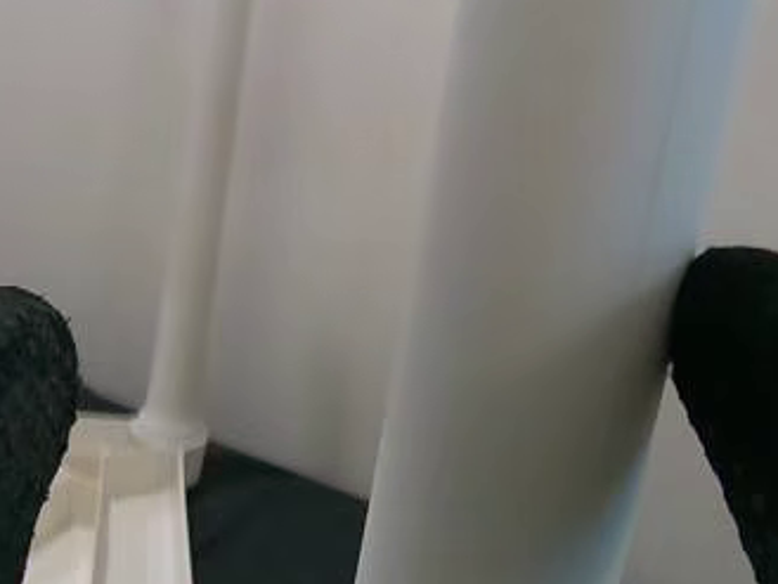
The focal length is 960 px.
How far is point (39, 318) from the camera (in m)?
0.093
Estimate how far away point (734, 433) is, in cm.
8.7
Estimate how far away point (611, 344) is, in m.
0.093
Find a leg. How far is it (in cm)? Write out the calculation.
Position in the image: (585, 204)
Edges: (430, 204), (691, 250)
Size in pixels = sqrt((691 - 430)**2 + (250 - 204)**2) = 265 px
Real size ~ 2.6 cm
Distance = focal length * real size / size in pixels = 960 * 2.6 / 265 = 9.4 cm
